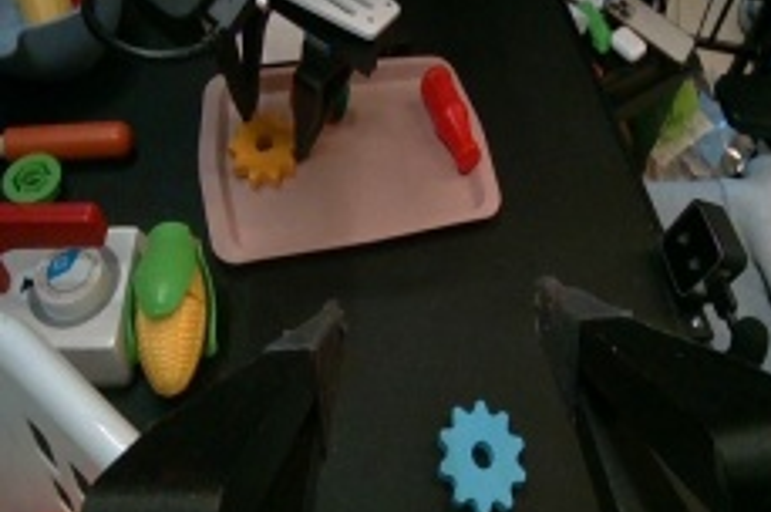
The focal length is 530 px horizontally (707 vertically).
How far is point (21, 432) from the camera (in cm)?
22.9
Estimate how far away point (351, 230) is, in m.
0.400
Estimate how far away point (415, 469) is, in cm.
31.9
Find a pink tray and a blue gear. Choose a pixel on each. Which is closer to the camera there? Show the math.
Pink tray: at (378, 173), depth: about 43.2 cm
Blue gear: at (479, 463), depth: about 32.3 cm
Depths: 32.3 < 43.2
Closer to the camera: blue gear
